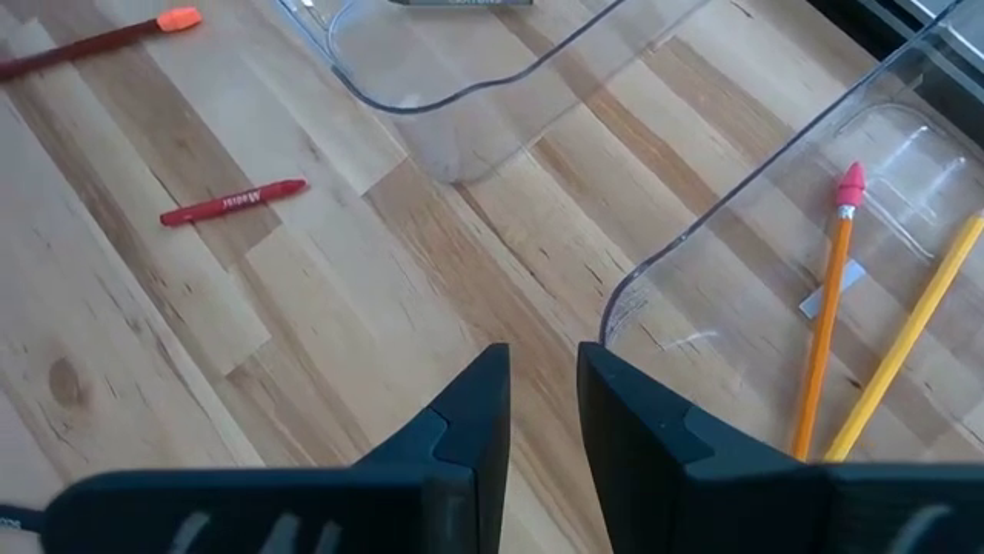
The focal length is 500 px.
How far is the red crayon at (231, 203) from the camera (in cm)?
29.7
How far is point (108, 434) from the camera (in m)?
0.278
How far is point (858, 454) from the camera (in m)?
0.252
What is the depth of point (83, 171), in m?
0.308
